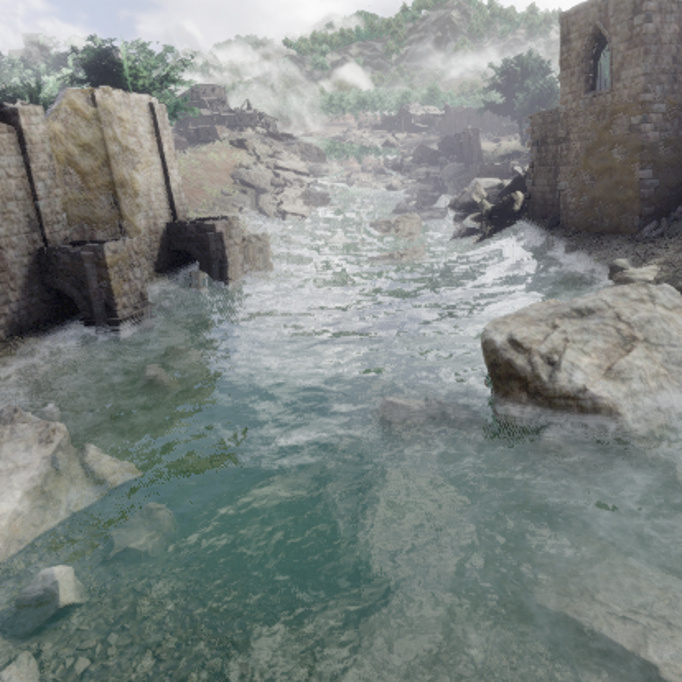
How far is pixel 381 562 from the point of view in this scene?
431 inches

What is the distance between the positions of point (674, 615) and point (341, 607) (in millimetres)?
5545

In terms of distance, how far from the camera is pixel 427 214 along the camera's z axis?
47991mm

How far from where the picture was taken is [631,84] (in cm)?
2264

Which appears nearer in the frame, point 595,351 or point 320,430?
point 595,351

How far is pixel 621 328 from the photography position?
13222 mm

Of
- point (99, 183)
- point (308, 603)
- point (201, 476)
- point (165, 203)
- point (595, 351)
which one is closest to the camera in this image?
point (308, 603)

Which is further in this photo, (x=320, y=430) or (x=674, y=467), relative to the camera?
(x=320, y=430)

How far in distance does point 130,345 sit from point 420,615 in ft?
52.6

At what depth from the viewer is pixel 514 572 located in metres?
10.2

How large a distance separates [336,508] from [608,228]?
70.3 feet

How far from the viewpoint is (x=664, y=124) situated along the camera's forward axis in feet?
74.9

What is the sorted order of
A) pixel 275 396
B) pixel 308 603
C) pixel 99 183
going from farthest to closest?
pixel 99 183, pixel 275 396, pixel 308 603

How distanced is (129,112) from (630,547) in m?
28.8

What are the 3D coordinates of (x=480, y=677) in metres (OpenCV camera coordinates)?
(2.18, 5.16, 8.39)

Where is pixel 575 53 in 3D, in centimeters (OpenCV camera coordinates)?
(1221, -1495, 2562)

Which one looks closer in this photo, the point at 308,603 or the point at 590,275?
the point at 308,603

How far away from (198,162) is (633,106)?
49.3 meters

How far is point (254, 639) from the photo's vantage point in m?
9.55

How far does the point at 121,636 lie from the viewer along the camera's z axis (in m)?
9.75

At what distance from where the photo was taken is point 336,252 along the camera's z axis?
117ft

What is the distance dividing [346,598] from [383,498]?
2.92 meters

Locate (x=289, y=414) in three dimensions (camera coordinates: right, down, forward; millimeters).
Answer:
(-1558, 2224, 16737)
